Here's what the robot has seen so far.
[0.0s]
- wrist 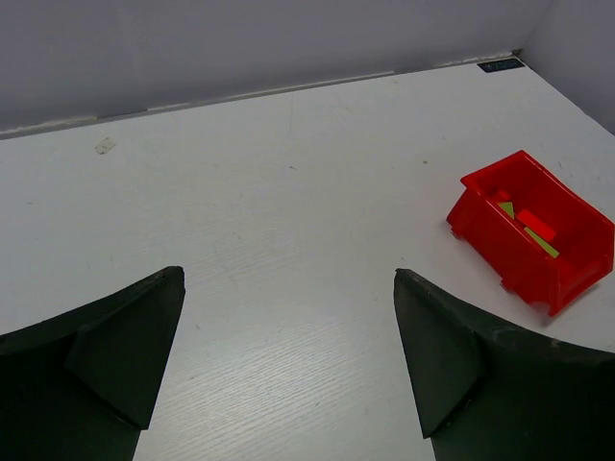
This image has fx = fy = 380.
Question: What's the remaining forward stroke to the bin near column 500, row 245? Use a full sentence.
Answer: The remaining forward travel before the fingers are even with the bin near column 500, row 245 is 7.6 inches.

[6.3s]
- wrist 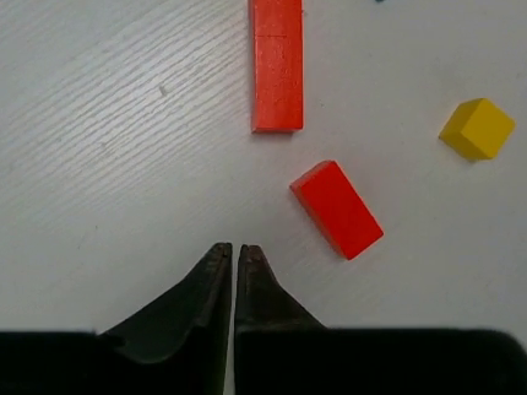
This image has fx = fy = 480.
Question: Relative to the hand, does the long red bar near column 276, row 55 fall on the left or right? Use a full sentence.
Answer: Horizontally, the long red bar near column 276, row 55 is offset from the gripper to the right.

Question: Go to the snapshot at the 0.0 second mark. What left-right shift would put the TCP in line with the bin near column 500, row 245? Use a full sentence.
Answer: The off-center distance of the bin near column 500, row 245 from the gripper centerline is 9.5 inches to the right.

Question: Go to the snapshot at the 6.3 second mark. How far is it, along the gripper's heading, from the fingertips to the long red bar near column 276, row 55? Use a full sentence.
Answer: The forward offset of the long red bar near column 276, row 55 from the gripper's fingertips along the approach axis is 5.2 inches.

